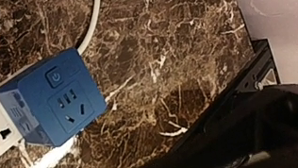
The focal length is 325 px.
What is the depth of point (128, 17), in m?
0.400
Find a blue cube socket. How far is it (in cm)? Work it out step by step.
Pixel: (53, 107)
Opposite edges: (31, 67), (76, 134)
Size in pixels = √((76 − 31)² + (134 − 67)²) = 81 px
Actual size ≈ 6.2 cm
Depth = focal length × actual size / size in pixels = 325 × 6.2 / 81 = 24.9 cm
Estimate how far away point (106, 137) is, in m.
0.380
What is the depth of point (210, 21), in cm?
51.8
